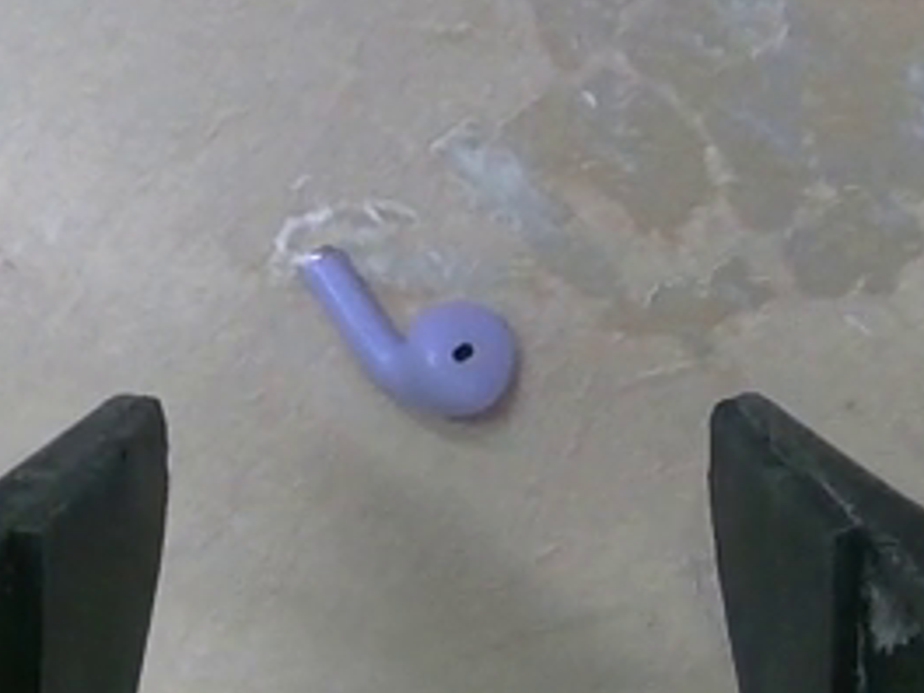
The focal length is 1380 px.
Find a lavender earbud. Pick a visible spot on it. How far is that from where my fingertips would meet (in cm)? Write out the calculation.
Where the fingertips would meet: at (436, 423), depth ≈ 15.0 cm
Lavender earbud: at (449, 365), depth ≈ 19.0 cm
Forward = object depth - fingertip depth = 19.0 - 15.0 = 4.0 cm
Right of the fingertips ≈ 0.2 cm
Down from the fingertips ≈ -0.4 cm
Total distance = √(forward² + right² + down²) = √(4.0² + 0.2² + (-0.4)²) = 4.0 cm
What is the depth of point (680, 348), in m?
0.20
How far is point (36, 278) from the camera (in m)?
0.20
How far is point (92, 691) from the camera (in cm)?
11.7
